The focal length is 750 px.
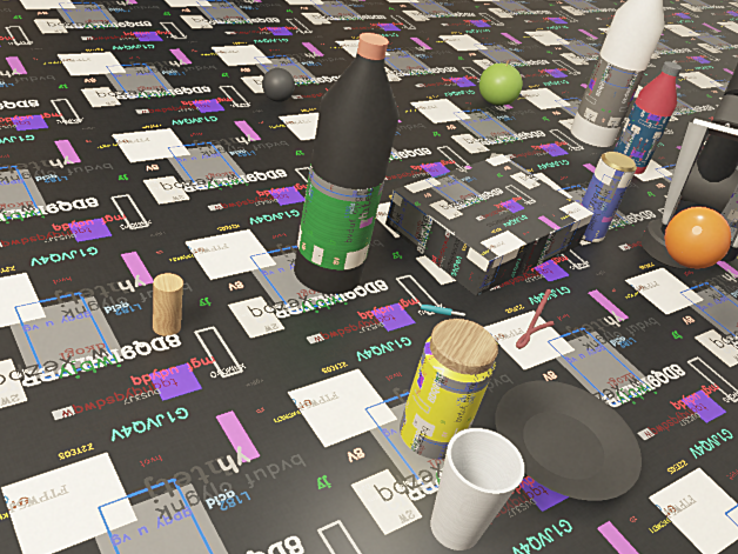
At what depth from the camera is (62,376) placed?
29.84 inches

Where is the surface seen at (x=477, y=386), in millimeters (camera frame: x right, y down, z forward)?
(101, 102, 696)

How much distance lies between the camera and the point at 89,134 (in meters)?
1.119

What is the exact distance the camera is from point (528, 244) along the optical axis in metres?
1.005

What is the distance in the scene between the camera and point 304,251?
0.915 m

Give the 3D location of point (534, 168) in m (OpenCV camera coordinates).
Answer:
(0.288, -0.189, 1.308)

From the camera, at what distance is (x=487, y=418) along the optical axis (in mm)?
822

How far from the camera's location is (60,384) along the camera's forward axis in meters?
0.750

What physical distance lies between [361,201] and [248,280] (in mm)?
180

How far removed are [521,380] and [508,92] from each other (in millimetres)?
743

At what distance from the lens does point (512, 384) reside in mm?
872

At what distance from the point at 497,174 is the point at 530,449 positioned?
1.587ft

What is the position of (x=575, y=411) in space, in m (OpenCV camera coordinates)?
(0.234, 0.152, 0.845)

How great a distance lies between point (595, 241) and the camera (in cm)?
114.6

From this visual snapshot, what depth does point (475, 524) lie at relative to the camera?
25.65 inches
